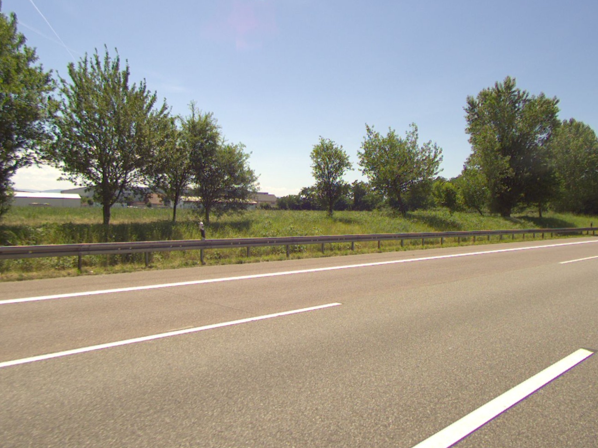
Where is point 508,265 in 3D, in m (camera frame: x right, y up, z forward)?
(6.47, -1.23, 14.76)

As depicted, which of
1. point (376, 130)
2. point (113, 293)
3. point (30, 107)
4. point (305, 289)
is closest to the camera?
point (113, 293)

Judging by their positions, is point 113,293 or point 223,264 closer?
point 113,293

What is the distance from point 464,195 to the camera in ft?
147

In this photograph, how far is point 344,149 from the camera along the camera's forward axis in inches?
1188

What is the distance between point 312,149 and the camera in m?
29.2

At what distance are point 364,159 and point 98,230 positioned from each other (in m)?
23.3

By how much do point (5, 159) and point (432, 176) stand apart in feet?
93.7

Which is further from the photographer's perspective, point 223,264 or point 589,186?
point 589,186

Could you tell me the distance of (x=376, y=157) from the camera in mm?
34546

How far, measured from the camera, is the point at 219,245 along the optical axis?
15.0 metres

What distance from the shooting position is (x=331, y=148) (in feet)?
97.9

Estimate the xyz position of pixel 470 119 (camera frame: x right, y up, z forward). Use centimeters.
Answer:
(1983, 1171, 5461)

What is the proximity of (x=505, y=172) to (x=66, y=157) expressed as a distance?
42.6 m

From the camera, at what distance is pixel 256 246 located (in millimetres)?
18834

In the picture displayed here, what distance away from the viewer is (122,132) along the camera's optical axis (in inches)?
696

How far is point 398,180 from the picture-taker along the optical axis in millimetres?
36551

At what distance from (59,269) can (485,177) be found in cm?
4119

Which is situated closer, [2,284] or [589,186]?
[2,284]

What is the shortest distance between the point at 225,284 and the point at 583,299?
6.89 metres

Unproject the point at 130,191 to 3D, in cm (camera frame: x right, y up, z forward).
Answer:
(-729, 137, 1928)

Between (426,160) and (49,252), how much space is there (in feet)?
90.9

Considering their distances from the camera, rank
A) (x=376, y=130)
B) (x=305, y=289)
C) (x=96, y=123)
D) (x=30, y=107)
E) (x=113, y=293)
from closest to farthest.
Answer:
1. (x=113, y=293)
2. (x=305, y=289)
3. (x=30, y=107)
4. (x=96, y=123)
5. (x=376, y=130)
